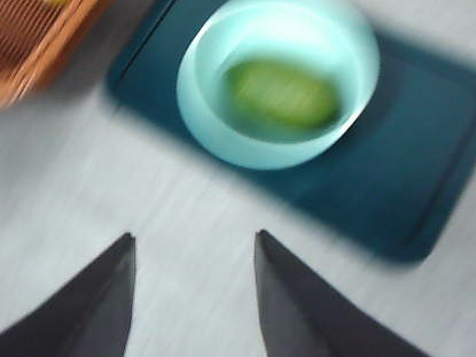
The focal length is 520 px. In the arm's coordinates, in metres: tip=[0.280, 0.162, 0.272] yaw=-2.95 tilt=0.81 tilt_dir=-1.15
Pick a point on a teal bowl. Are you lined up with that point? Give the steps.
Teal bowl: at (287, 22)
Where the gripper would land, going straight down: (273, 316)
Gap right in the picture ≈ 0.023 m
Gap up in the picture ≈ 0.189 m
Picture right, in the arm's axes = (cos(yaw), sin(yaw)) = (cos(-2.95), sin(-2.95)) = (-0.982, -0.190)
Picture up, in the arm's axes = (-sin(yaw), cos(yaw)) = (0.190, -0.982)
Move = gap right × picture right + gap up × picture up = 0.023 × (-0.982, -0.190) + 0.189 × (0.190, -0.982) = (0.013, -0.190) m
New position = tip + move = (0.280, 0.162) + (0.013, -0.190) = (0.293, -0.028) m
Distance to move = √(0.013² + (-0.190)²) = 0.190 m
Lined up (within 0.02 m)? 0.190 ≥ 0.02, so no
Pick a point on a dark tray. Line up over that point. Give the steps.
Dark tray: at (388, 184)
Where the gripper would land, going straight down: (273, 316)
Gap right in the picture ≈ 0.082 m
Gap up in the picture ≈ 0.084 m
Picture right, in the arm's axes = (cos(yaw), sin(yaw)) = (cos(-2.95), sin(-2.95)) = (-0.982, -0.190)
Picture up, in the arm's axes = (-sin(yaw), cos(yaw)) = (0.190, -0.982)
Move = gap right × picture right + gap up × picture up = 0.082 × (-0.982, -0.190) + 0.084 × (0.190, -0.982) = (-0.065, -0.098) m
New position = tip + move = (0.280, 0.162) + (-0.065, -0.098) = (0.215, 0.064) m
Distance to move = √((-0.065)² + (-0.098)²) = 0.118 m
Lined up before the move (within 0.02 m)? 0.118 ≥ 0.02, so no
